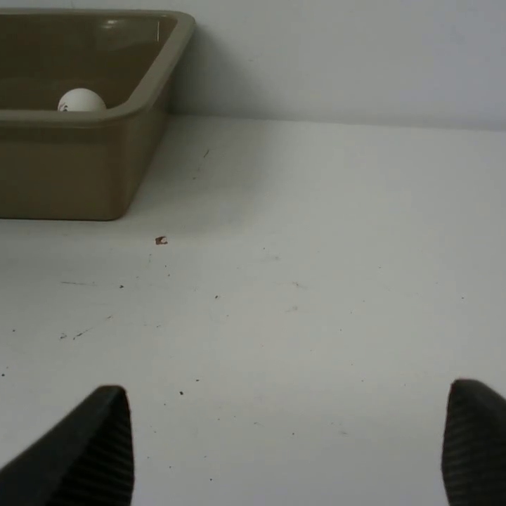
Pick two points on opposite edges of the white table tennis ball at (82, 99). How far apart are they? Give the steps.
True size ≈ 3.5 cm
Edges: (60, 99), (102, 99)
Size in pixels = 102 − 60 = 42 px
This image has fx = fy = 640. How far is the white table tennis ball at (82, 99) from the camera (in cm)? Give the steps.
Depth = focal length × true size / size in pixels = 640 × 3.5 / 42 = 53.3 cm
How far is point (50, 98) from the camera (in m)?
0.576
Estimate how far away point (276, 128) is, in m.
0.572
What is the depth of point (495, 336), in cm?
34.5
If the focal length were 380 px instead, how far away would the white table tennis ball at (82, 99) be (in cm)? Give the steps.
Depth = focal length × true size / size in pixels = 380 × 3.5 / 42 = 31.7 cm
